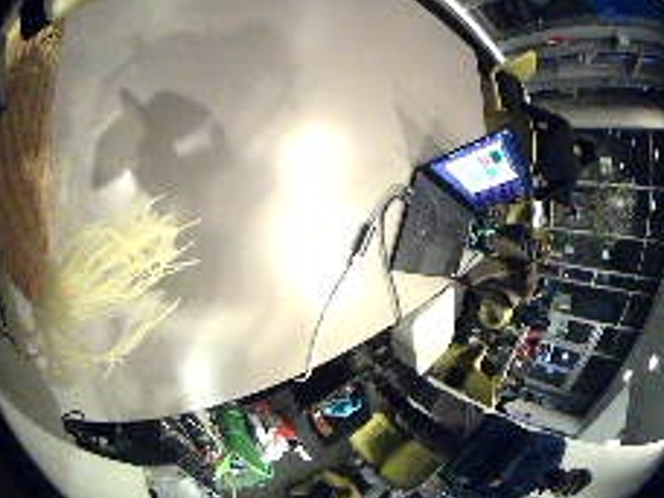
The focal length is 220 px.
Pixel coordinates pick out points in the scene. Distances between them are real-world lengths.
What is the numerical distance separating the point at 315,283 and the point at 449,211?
1.460 ft

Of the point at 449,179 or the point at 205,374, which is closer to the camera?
the point at 205,374

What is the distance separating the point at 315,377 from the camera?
1.26 m

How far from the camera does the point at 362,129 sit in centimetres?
37.9

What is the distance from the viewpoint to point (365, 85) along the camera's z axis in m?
0.36

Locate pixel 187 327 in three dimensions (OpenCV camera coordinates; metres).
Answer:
(-0.216, 0.124, 0.289)

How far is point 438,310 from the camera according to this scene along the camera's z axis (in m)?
1.38

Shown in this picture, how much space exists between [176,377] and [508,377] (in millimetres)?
3645

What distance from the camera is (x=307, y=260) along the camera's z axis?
1.241 feet

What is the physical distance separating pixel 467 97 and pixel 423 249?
1.935 feet

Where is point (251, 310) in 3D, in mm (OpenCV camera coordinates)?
(-129, 101, 342)

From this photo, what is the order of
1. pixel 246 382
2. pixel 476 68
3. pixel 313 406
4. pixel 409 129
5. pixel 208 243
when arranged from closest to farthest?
pixel 208 243
pixel 246 382
pixel 409 129
pixel 476 68
pixel 313 406

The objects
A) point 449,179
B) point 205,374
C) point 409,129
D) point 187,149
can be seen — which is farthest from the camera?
point 449,179

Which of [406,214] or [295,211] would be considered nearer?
[295,211]

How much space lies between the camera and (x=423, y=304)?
53.68 inches

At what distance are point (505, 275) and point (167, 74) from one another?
5.700 ft

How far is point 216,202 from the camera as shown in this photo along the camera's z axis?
0.917ft

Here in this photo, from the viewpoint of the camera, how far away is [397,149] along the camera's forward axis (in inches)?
17.27

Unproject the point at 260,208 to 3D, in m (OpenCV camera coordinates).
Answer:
(-0.108, -0.059, 0.316)

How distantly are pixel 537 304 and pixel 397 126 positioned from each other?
5098 mm

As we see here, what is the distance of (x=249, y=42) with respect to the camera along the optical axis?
23.0 centimetres

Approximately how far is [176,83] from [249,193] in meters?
0.19
